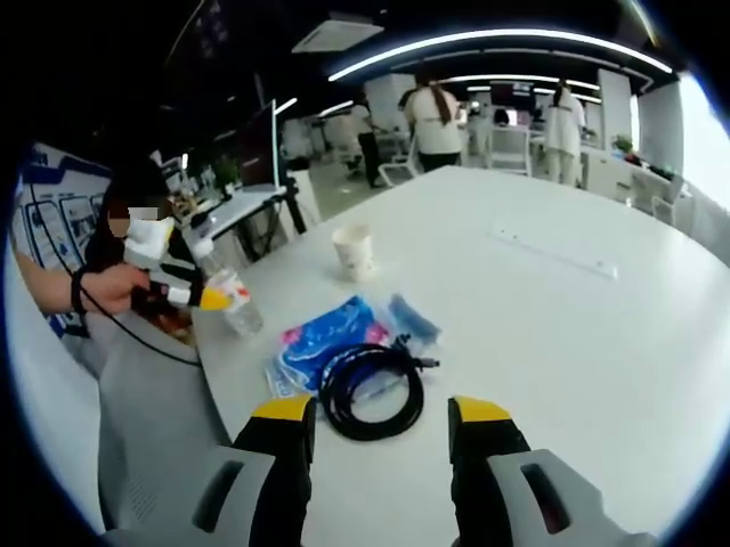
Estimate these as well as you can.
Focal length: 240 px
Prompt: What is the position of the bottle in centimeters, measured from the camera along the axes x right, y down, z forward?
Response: -20.3, 4.7, 32.8

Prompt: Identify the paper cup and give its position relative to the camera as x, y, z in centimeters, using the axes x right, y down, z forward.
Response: -2.2, -5.6, 37.8

